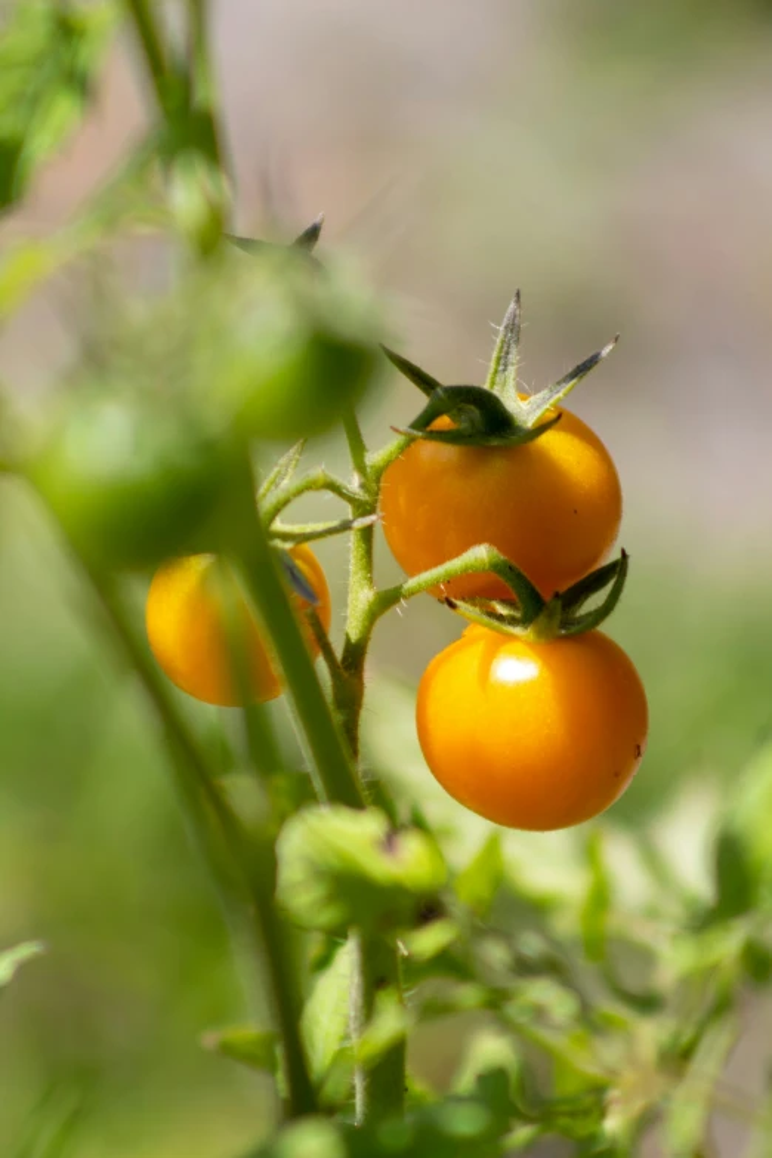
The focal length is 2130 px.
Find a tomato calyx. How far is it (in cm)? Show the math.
Pixel: (494, 397)
Edge pixels: (400, 432), (615, 343)
Span in pixels = √((615 − 400)² + (432 − 343)²) = 233 px
Real span ≈ 2.8 cm
Distance from the camera = focal length × real span / span in pixels = 2130 × 2.8 / 233 = 25.6 cm
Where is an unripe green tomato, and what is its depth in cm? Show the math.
Pixel: (129, 479)
Edge pixels: (40, 450), (215, 509)
Span in pixels = √((215 − 40)² + (509 − 450)²) = 185 px
Real span ≈ 1.5 cm
Distance from the camera = focal length × real span / span in pixels = 2130 × 1.5 / 185 = 17.3 cm
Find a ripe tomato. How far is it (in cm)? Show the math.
Pixel: (505, 508)
Edge pixels: (380, 510), (620, 502)
Span in pixels = √((620 − 380)² + (510 − 502)²) = 240 px
Real span ≈ 2.8 cm
Distance from the camera = focal length × real span / span in pixels = 2130 × 2.8 / 240 = 24.9 cm
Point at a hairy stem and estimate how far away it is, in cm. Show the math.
Pixel: (296, 664)
Edge pixels: (243, 508), (349, 806)
Span in pixels = √((349 − 243)² + (806 − 508)²) = 316 px
Real span ≈ 3.1 cm
Distance from the camera = focal length × real span / span in pixels = 2130 × 3.1 / 316 = 20.9 cm
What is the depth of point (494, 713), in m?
0.251
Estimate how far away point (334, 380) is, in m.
0.180
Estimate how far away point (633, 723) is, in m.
0.255
